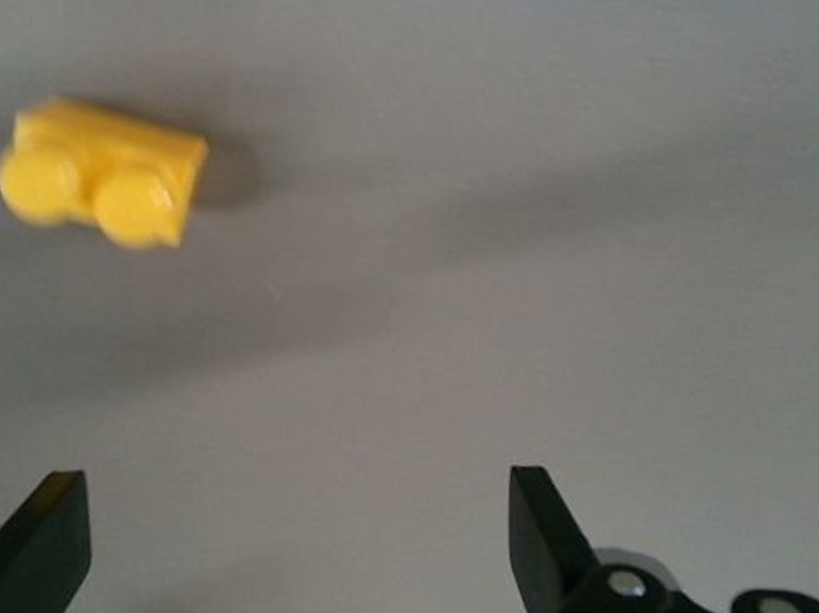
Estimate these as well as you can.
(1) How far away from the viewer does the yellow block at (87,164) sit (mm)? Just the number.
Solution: 248
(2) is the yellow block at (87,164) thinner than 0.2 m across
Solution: Yes
